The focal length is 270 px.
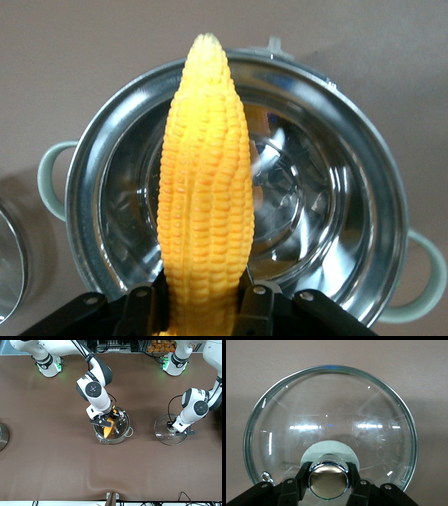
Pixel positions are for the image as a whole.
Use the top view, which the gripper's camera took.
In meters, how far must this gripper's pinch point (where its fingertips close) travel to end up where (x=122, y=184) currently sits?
0.091

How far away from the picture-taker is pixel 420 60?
257 millimetres

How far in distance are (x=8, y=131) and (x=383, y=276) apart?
0.445 meters

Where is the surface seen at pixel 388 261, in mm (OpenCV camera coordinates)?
(108, 61, 178)

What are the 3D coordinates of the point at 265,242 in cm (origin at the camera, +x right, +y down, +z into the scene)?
(3.7, 7.1, 25.9)

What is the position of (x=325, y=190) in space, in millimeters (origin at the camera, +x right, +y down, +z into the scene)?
(84, 18, 227)

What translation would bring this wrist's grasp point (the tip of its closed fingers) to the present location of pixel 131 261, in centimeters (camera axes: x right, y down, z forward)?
(-5.9, 0.9, 3.5)

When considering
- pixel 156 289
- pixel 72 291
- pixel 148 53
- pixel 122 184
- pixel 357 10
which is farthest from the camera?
pixel 72 291

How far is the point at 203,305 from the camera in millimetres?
126

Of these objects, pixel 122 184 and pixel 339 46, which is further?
pixel 339 46

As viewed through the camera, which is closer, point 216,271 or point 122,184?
point 216,271

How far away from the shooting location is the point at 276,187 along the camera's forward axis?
0.834 ft

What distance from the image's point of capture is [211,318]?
0.127m

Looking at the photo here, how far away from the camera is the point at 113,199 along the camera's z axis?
7.78 inches

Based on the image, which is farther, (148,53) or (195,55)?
(148,53)

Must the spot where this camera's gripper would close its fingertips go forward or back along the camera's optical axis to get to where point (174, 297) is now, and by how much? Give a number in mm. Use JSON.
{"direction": "back", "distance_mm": 35}

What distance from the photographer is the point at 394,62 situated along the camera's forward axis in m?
0.261

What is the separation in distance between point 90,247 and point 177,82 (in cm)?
12.5

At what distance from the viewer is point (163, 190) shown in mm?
129

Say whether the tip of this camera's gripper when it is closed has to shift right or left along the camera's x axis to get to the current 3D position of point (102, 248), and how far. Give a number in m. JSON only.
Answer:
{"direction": "left", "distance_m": 0.074}

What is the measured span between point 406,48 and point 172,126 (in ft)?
0.837

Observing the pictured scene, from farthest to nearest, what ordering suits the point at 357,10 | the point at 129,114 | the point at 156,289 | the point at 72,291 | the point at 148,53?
the point at 72,291 → the point at 148,53 → the point at 357,10 → the point at 129,114 → the point at 156,289

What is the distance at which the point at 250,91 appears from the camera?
0.185m

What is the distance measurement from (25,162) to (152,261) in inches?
10.54

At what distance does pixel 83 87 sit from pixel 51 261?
0.246 metres

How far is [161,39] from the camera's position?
29.6 centimetres

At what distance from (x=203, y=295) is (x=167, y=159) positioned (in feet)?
0.214
